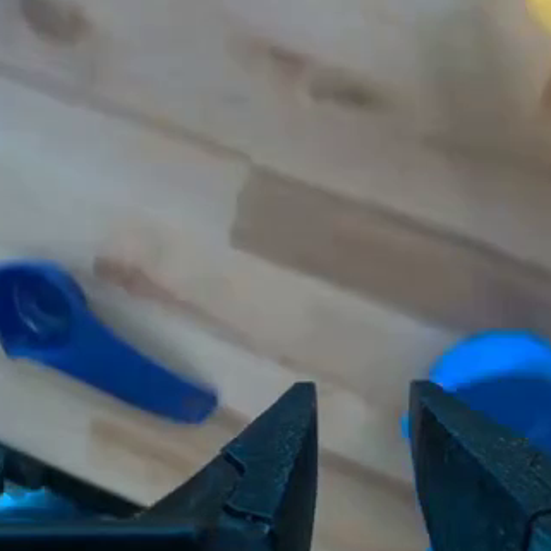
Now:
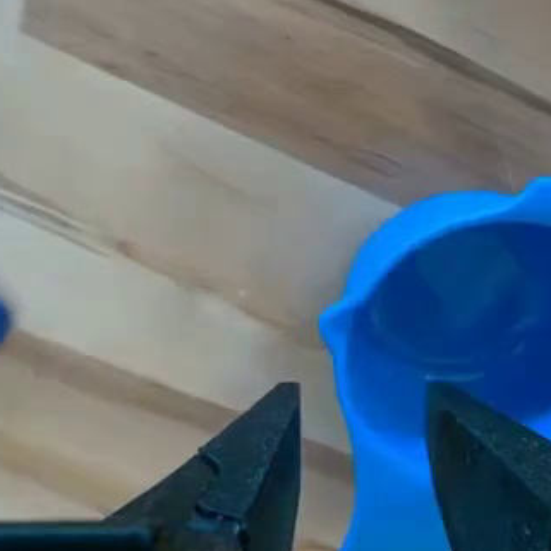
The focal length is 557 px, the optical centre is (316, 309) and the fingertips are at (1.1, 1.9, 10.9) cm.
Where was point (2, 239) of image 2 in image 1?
[214, 355]
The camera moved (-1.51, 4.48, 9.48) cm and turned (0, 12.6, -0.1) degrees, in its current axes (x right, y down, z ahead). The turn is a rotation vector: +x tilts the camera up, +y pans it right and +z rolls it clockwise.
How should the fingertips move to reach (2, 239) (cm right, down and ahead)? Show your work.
In image 1: (214, 355)
Lens distortion: small
Without the rotation = (214, 355) rotated by (0, -12.6, 0.1) degrees = (80, 358)
Disparity in y = 358 - 239 = 119 px
Pixels from centre = 358 - 309 = 49 px
Depth = (focal length * move down - pixels from centre * move ahead) / disparity = (557 * 4.48 - 49 * 9.48) / 119 = (2495.36 - 464.52) / 119 = 2030.84 / 119 = 17.1 cm
Right of the camera = (x - centre x) * depth / focal length = (2 - 316) * 17.1 / 557 = -9.6 cm
Down from the camera = (y - centre y) * depth / focal length = (239 - 309) * 17.1 / 557 = -2.1 cm
From the fingertips = (right, down, depth) - fingertips = (-9.6, -2.1, 17.1) - (1.1, 1.9, 10.9) = (-10.7, -4.0, 6.2) cm
If I closed now, would that point be between the fingertips? no
